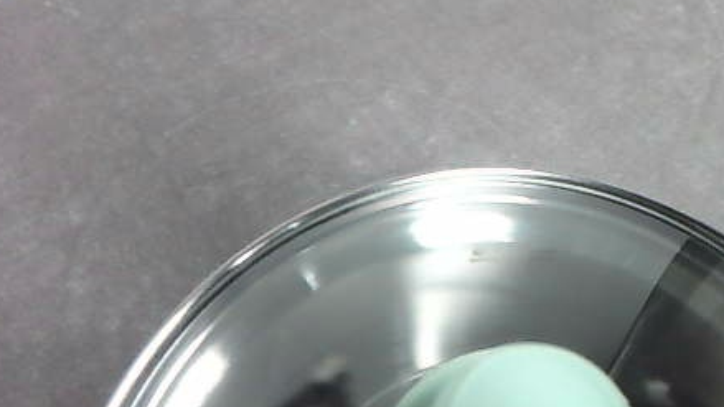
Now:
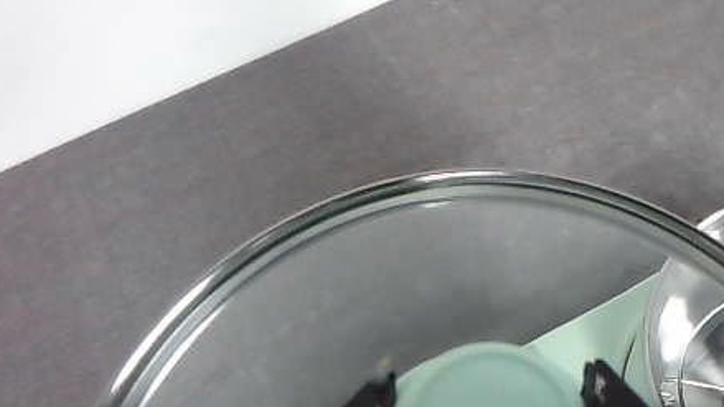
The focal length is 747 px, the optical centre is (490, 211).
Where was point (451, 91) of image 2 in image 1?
[49, 118]
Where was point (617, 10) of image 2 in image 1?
[308, 2]
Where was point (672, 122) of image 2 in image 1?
[376, 139]
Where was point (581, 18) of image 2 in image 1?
[257, 14]
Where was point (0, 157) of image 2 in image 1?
out of view
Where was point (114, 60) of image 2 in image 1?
out of view
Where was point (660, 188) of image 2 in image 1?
hidden
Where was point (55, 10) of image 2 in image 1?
out of view
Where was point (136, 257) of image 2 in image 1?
out of view
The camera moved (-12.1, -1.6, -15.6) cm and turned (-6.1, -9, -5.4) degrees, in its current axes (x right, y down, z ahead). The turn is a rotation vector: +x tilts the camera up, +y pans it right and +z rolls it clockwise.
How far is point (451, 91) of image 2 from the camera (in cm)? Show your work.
Match in image 1: (49, 118)
Lens distortion: small
Corrected for the turn = (49, 118) rotated by (6.1, 9, 5.4) degrees = (201, 12)
Disparity in x = 201 − 451 = -250 px
Pixels from centre = 201 − 490 = -289 px
Depth = (focal length × move right − pixels from centre × move ahead) ÷ disparity = (747 × (-12.1) − (-289) × (-15.6)) ÷ (-250) = (-9038.7 − 4508.4) ÷ (-250) = -13547.1 ÷ (-250) = 54.2 cm
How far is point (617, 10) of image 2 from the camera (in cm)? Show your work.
Match in image 1: (308, 2)
Lens distortion: small
Corrected for the turn = (308, 2) rotated by (6.1, 9, 5.4) degrees = (449, -92)
Disparity in x = 449 − 617 = -168 px
Pixels from centre = 449 − 490 = -41 px
Depth = (focal length × move right − pixels from centre × move ahead) ÷ disparity = (747 × (-12.1) − (-41) × (-15.6)) ÷ (-168) = (-9038.7 − 639.6) ÷ (-168) = -9678.3 ÷ (-168) = 57.6 cm
